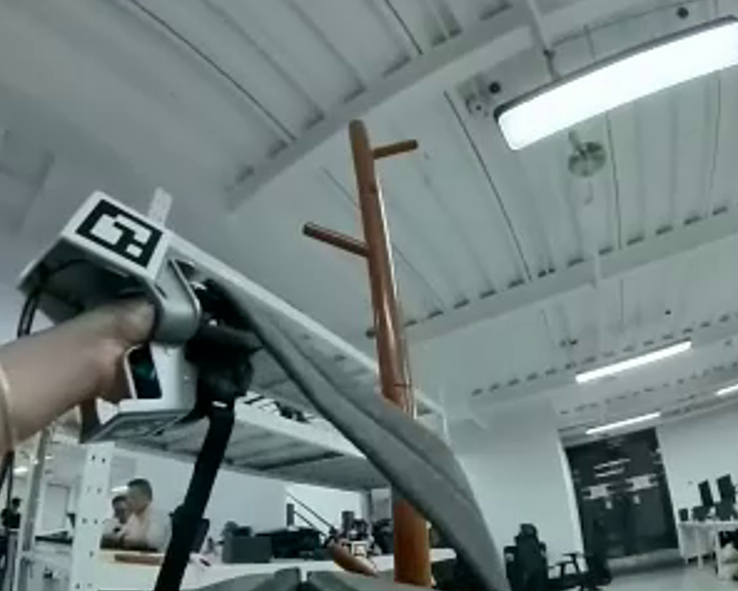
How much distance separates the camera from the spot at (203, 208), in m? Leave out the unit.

2.12

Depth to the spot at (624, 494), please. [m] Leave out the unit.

4.27

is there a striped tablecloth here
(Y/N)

N

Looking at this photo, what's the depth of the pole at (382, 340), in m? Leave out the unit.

0.39

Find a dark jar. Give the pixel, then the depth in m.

can't see any dark jar

